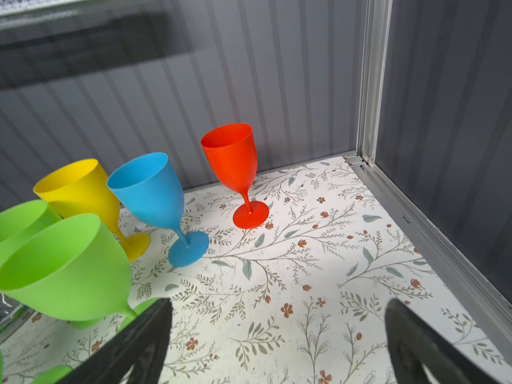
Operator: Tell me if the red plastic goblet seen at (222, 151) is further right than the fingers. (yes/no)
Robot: No.
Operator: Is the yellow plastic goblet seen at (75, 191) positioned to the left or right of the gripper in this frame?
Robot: Left.
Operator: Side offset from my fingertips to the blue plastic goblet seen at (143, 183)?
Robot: Left 168 millimetres.
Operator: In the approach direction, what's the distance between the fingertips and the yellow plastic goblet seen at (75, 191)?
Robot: 212 millimetres.
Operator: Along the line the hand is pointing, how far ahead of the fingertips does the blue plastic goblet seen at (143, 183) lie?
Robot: 186 millimetres.
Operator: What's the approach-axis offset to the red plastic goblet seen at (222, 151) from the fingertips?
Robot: 239 millimetres.
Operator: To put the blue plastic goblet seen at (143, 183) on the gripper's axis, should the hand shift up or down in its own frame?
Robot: Down.
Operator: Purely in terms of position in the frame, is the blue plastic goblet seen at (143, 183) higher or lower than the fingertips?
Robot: Higher.
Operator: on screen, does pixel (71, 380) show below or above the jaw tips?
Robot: Below.
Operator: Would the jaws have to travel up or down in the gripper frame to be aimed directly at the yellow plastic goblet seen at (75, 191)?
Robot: Down.
